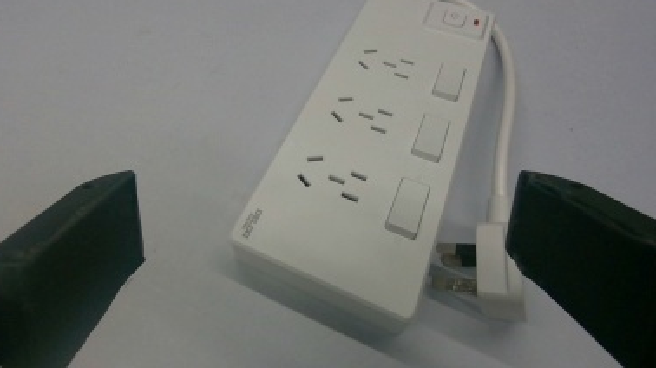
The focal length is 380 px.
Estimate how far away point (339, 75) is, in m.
0.225
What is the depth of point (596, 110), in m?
0.236
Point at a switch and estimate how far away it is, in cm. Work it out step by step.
Position in the image: (408, 203)
Edges: (392, 203), (422, 213)
Apparent size = sqrt((422 - 392)^2 + (213 - 203)^2) = 32 px
True size: about 1.4 cm
Depth = focal length * true size / apparent size = 380 * 1.4 / 32 = 16.6 cm
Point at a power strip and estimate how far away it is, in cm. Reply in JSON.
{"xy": [335, 231], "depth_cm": 17.1}
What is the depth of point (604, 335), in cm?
7.0
